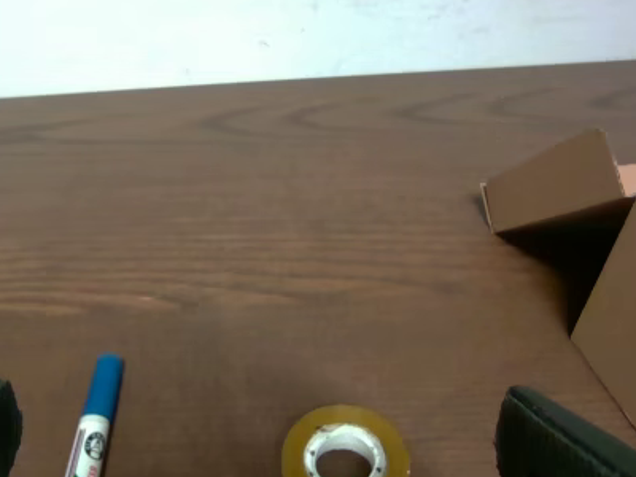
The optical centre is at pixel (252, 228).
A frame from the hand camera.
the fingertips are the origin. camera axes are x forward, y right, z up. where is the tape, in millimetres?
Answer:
(143, 41, -58)
